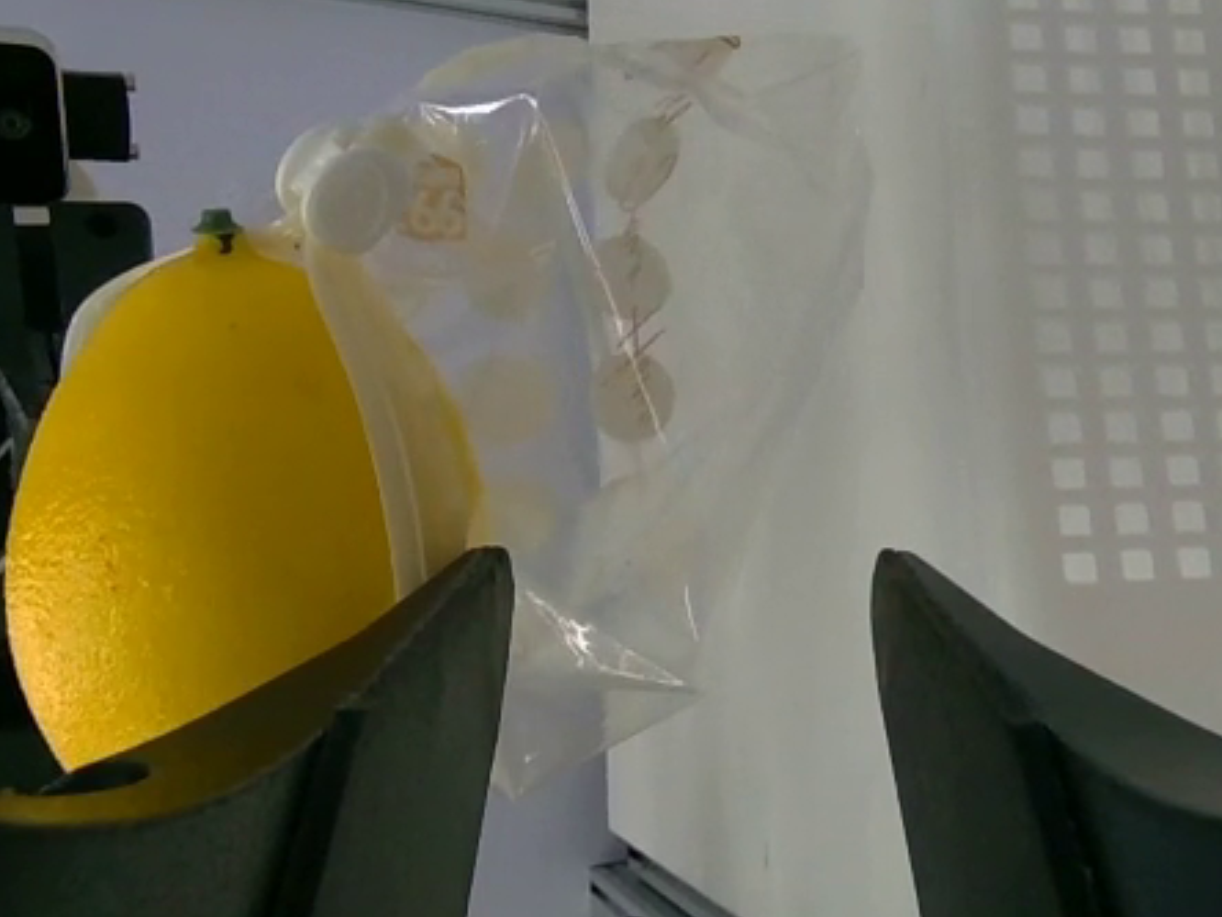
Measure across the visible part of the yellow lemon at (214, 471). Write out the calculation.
Actual span ~ 5.4 cm
Opposite edges: (6, 561), (358, 410)
Span in pixels = sqrt((358 - 6)**2 + (561 - 410)**2) = 383 px
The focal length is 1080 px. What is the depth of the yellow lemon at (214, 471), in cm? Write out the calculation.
Depth = focal length * actual span / span in pixels = 1080 * 5.4 / 383 = 15.2 cm
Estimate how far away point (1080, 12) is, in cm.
25.9
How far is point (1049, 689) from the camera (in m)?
0.094
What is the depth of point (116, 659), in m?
0.143
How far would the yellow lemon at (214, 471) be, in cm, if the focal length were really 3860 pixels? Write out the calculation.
Depth = focal length * actual span / span in pixels = 3860 * 5.4 / 383 = 54.4 cm
